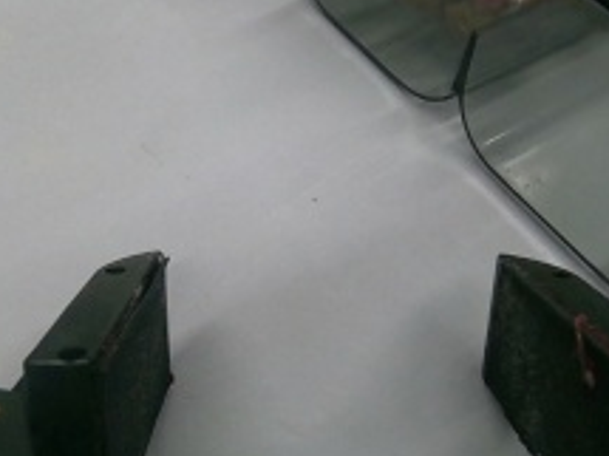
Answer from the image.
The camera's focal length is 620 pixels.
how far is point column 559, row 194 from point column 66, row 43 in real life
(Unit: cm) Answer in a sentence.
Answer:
A straight line from point column 66, row 43 to point column 559, row 194 would be 12 centimeters long.
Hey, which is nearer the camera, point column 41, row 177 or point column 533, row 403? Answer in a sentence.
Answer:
Checking point column 41, row 177 against point column 533, row 403, the one with less depth is point column 533, row 403.
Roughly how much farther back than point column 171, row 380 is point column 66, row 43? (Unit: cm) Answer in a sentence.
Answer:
Behind point column 171, row 380, at a greater camera distance, sits point column 66, row 43, by 5 centimeters.
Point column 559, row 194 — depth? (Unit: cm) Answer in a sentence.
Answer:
Point column 559, row 194 lies at roughly 12 centimeters from the camera.
